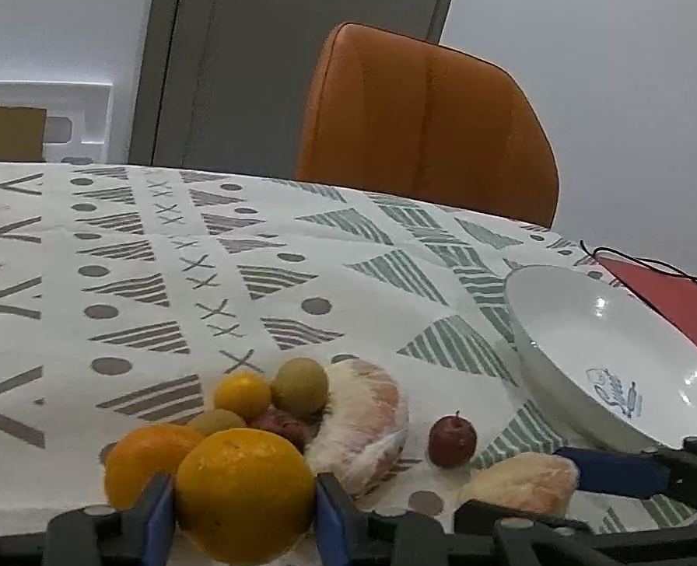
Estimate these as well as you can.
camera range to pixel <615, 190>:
115 cm
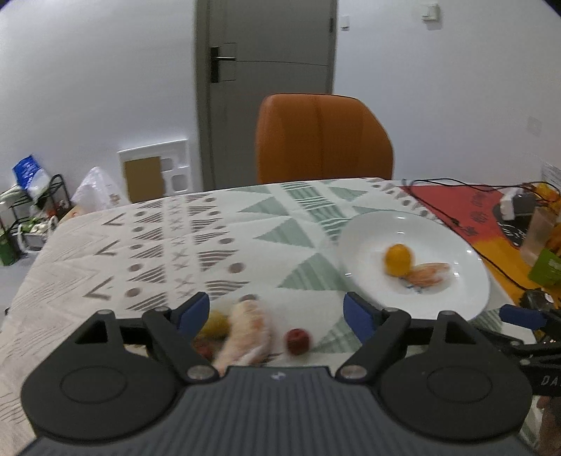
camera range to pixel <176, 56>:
117 cm
